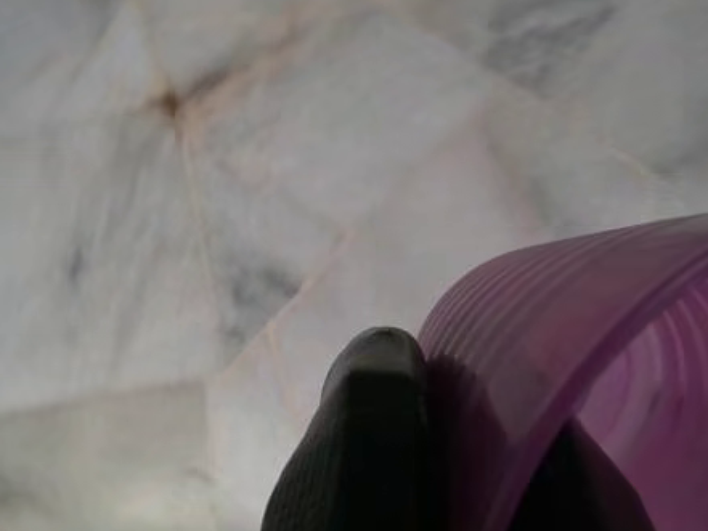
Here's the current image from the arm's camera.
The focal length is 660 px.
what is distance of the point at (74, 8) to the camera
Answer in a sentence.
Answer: The camera depth at the point at (74, 8) is 0.851 m.
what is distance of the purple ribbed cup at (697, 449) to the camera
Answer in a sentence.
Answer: The camera depth at the purple ribbed cup at (697, 449) is 0.124 m.
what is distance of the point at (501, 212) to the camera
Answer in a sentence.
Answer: The camera depth at the point at (501, 212) is 0.676 m.
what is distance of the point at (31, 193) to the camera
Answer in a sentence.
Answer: The camera depth at the point at (31, 193) is 0.834 m.
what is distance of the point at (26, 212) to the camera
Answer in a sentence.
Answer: The camera depth at the point at (26, 212) is 0.833 m.
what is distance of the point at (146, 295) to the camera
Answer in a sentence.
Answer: The camera depth at the point at (146, 295) is 0.773 m.
